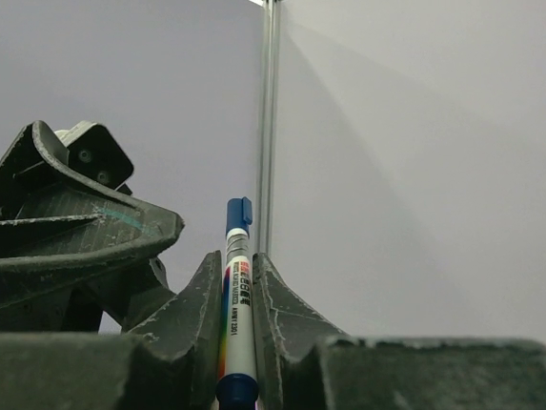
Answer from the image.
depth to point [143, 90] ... 75.9 cm
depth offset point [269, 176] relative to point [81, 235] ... 85.7 cm
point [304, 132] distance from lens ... 93.0 cm
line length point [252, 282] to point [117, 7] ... 76.1 cm
